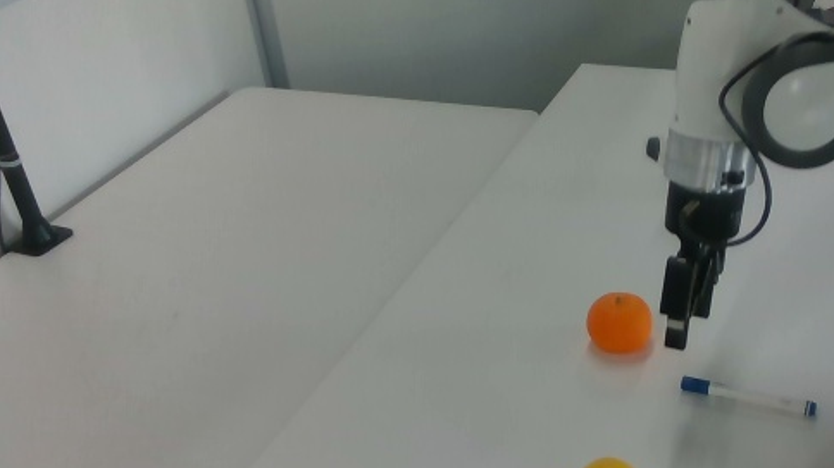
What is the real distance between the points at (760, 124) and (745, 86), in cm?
9.0
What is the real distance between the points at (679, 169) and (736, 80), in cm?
9.8
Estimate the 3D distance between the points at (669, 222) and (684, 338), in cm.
11.5
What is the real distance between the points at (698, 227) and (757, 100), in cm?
17.0
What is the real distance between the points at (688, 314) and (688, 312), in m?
0.002
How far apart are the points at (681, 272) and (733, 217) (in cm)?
7.5
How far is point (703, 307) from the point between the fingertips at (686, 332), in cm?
4.6
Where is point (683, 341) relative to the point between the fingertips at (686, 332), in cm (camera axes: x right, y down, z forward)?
-1.1, 0.9, -4.9
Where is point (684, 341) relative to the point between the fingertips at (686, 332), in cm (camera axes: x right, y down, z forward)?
-1.0, 0.9, -5.0
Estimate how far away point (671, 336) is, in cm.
104.2
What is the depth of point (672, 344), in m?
1.04
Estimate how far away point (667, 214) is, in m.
1.03
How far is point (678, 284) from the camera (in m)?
1.00
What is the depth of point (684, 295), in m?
1.00
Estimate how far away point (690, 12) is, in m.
0.94
